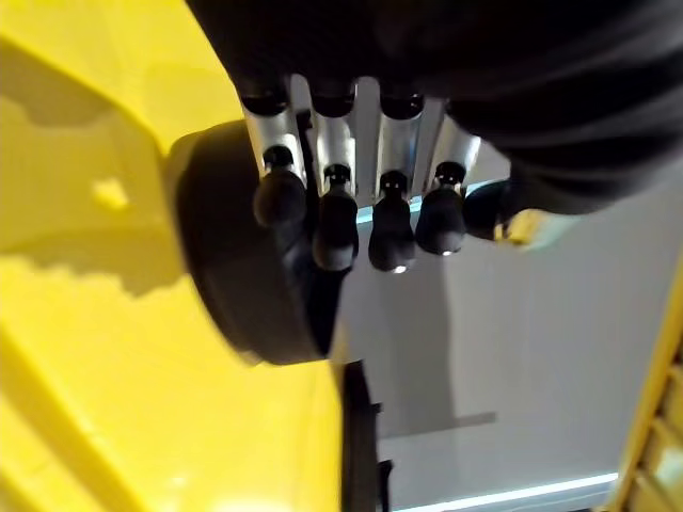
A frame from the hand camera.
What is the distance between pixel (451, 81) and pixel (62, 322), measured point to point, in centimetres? My estimate is 11.3 cm.
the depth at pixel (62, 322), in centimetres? Roughly 9.3 cm from the viewpoint.
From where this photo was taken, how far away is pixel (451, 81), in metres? The camera is 0.055 m from pixel (451, 81).
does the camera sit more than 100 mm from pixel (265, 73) No
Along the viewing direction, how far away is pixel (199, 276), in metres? Looks like 0.164 m.
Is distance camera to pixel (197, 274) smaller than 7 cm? No
